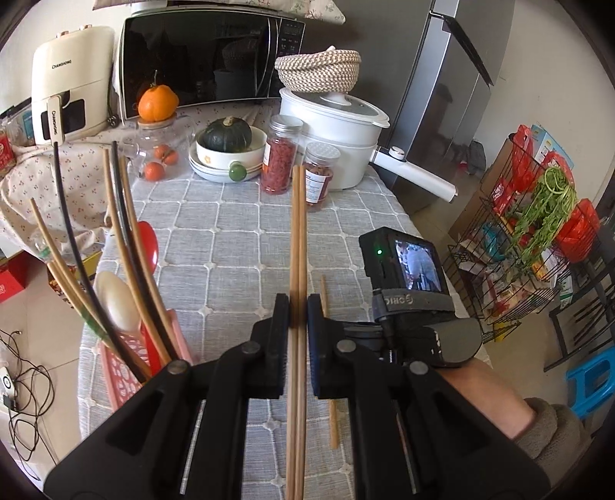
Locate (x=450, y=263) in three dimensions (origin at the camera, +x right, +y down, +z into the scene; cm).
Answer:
(46.6, 6.6, 60.9)

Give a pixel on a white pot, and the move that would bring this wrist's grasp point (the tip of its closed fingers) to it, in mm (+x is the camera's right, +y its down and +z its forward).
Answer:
(330, 115), offset (57, -252, 233)

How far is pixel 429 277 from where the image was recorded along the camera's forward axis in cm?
16.8

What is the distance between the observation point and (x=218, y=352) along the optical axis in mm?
239

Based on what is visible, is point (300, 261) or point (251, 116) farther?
point (251, 116)

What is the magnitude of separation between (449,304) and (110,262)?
1.387 feet

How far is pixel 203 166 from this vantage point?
0.41m

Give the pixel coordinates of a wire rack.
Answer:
[524, 243]

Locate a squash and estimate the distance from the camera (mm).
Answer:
(227,150), 416 mm

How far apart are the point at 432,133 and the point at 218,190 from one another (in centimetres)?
63.0

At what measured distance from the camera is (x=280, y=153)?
0.39 meters

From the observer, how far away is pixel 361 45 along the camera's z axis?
50.5 cm

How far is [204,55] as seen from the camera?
0.38 m

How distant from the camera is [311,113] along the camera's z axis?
1.222 ft

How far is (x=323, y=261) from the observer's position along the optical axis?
36.5 centimetres

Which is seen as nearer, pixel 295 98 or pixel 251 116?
pixel 295 98

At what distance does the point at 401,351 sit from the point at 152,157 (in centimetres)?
52.2

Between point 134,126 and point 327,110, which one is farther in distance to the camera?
point 134,126

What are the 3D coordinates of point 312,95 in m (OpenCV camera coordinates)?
(0.031, -0.296, 0.412)

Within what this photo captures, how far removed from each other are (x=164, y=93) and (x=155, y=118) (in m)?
0.05

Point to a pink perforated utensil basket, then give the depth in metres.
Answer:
(127,375), 0.132 metres
